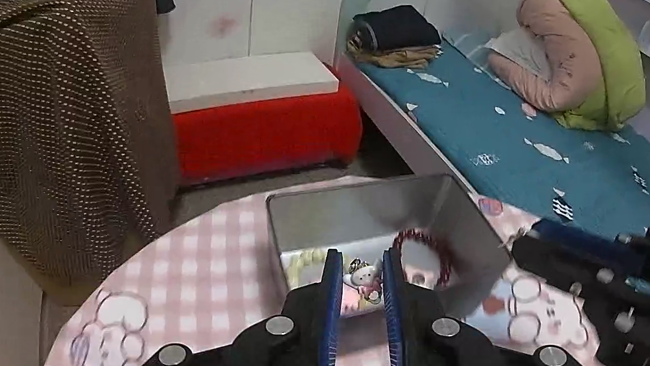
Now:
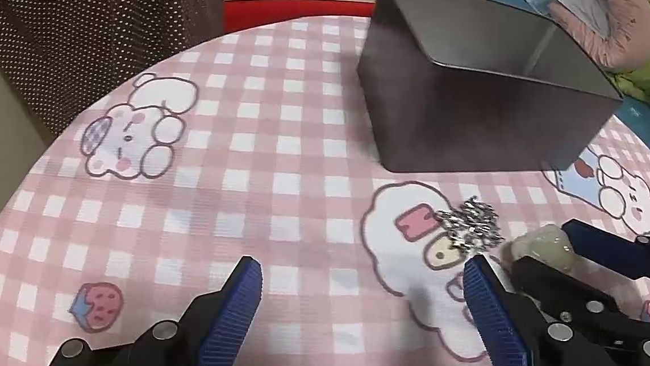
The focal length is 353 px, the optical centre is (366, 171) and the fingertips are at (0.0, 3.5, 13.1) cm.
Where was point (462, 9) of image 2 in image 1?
[341, 201]
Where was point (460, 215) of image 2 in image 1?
out of view
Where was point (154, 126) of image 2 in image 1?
[121, 343]
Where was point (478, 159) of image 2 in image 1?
[380, 333]
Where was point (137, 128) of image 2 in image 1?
[109, 345]
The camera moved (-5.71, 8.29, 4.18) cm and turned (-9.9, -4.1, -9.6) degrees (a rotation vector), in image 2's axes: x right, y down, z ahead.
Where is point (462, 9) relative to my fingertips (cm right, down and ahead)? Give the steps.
Same point in image 1: (341, 201)
Lens distortion: too large to triangulate
Depth ≈ 21.2 cm
Right of the camera ≈ 6.5 cm
Down from the camera ≈ -10.8 cm
From the fingertips = (right, down, depth) - fingertips = (6.5, -10.8, 21.2) - (0.0, 3.5, 13.1) = (6.5, -14.3, 8.1) cm
Would the fingertips close on that exact spot? no
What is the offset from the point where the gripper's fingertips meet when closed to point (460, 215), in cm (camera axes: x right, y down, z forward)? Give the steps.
Same point in image 1: out of view, so can't triangulate
Depth ≈ 17.6 cm
Right of the camera ≈ 4.9 cm
Down from the camera ≈ 2.3 cm
From the fingertips = (right, down, depth) - fingertips = (4.9, 2.3, 17.6) - (0.0, 3.5, 13.1) = (4.9, -1.2, 4.5) cm
Would the fingertips close on that exact spot? no
